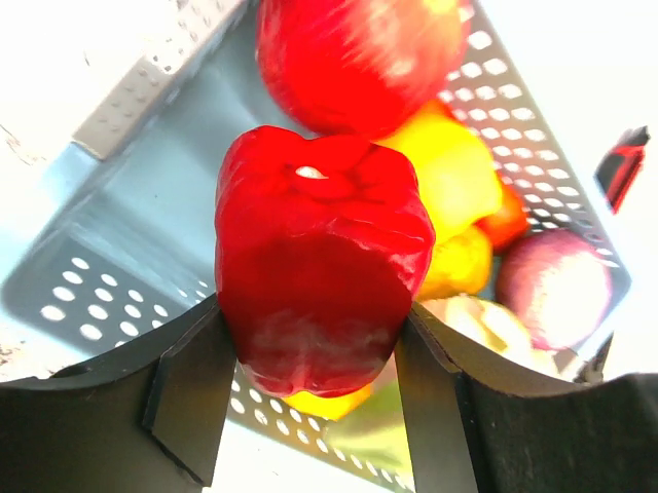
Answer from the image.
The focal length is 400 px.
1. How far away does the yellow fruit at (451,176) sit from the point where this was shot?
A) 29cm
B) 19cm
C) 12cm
B
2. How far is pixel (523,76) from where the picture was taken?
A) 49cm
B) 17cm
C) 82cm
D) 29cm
B
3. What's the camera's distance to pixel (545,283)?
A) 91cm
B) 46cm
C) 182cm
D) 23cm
D
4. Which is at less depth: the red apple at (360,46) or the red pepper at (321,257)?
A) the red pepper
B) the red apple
A
